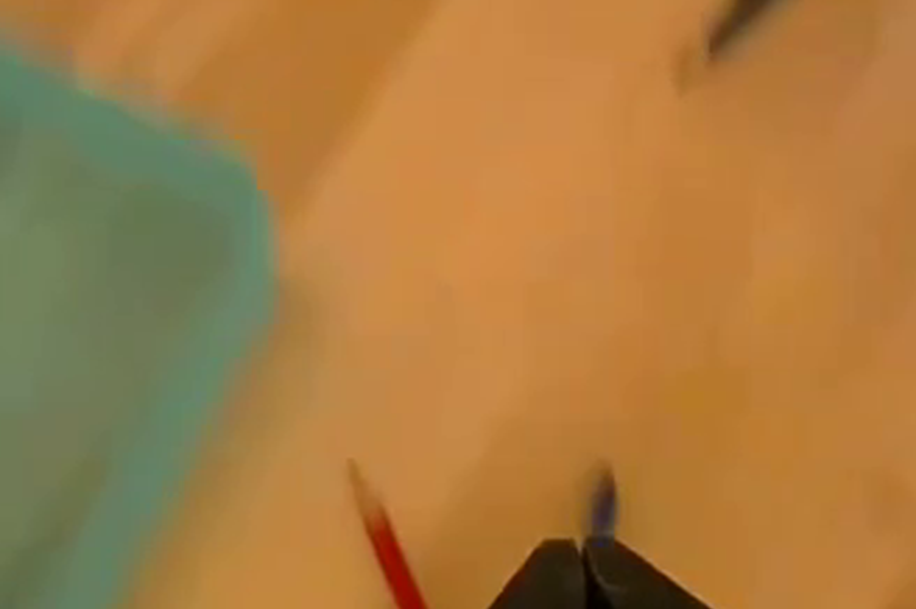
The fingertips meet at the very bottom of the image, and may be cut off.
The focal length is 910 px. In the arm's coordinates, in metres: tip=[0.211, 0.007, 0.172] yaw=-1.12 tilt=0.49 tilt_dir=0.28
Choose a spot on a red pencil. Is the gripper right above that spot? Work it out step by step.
Red pencil: at (400, 565)
Spot straight below the gripper: (472, 571)
Gap right in the picture ≈ -0.022 m
Gap up in the picture ≈ 0.002 m
Picture right, in the arm's axes = (cos(yaw), sin(yaw)) = (cos(-1.12), sin(-1.12)) = (0.436, -0.900)
Picture up, in the arm's axes = (-sin(yaw), cos(yaw)) = (0.900, 0.436)
Move = gap right × picture right + gap up × picture up = -0.022 × (0.436, -0.900) + 0.002 × (0.900, 0.436) = (-0.008, 0.021) m
Goal = tip + move = (0.211, 0.007) + (-0.008, 0.021) = (0.203, 0.028) m
Length of the move = √((-0.008)² + 0.021²) = 0.022 m
Lined up (within 0.02 m)? 0.022 ≥ 0.02, so no
